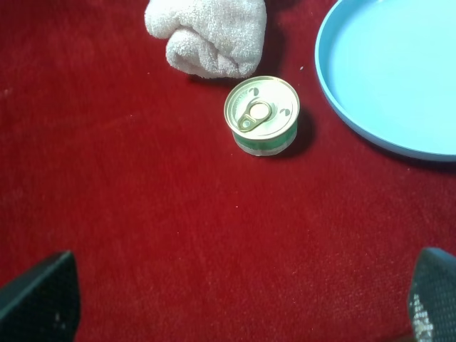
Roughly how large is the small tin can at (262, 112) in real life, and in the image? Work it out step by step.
True span ≈ 7.2 cm
Edges: (262, 76), (262, 155)
Span in pixels = 155 - 76 = 79 px
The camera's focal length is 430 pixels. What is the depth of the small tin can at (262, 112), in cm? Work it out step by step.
Depth = focal length × true span / span in pixels = 430 × 7.2 / 79 = 39.2 cm
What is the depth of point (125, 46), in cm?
50.4
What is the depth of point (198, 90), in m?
0.457
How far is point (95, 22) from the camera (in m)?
0.531
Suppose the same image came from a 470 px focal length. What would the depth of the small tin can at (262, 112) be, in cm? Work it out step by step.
Depth = focal length × true span / span in pixels = 470 × 7.2 / 79 = 42.8 cm
